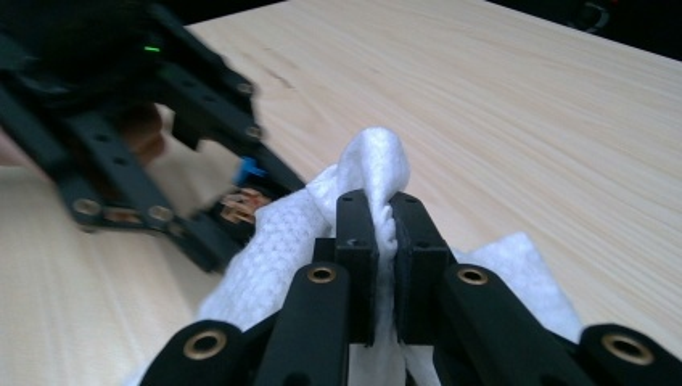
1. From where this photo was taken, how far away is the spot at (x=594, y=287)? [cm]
17.7 cm.
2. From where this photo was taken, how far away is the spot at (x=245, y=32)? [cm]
40.3 cm.
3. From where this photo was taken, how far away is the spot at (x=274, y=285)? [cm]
8.2 cm.
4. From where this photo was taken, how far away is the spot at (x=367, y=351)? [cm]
8.0 cm.
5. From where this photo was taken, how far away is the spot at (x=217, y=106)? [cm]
15.0 cm.
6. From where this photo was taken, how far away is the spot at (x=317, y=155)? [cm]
24.9 cm.
